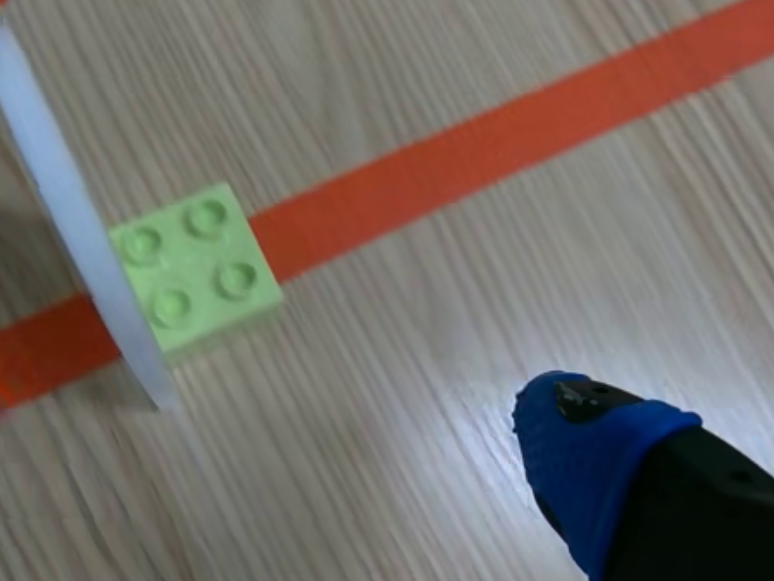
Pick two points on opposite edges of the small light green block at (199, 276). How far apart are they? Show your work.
Real size ≈ 3.2 cm
Opposite edges: (167, 207), (225, 330)
Apparent size = √((225 - 167)² + (330 - 207)²) = 136 px
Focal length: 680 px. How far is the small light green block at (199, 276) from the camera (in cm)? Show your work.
Distance = focal length × real size / apparent size = 680 × 3.2 / 136 = 16.0 cm
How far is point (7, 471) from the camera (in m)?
0.168
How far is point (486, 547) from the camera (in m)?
0.174
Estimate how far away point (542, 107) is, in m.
0.190
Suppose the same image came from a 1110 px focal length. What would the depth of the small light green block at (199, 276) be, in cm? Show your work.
Distance = focal length × real size / apparent size = 1110 × 3.2 / 136 = 26.1 cm
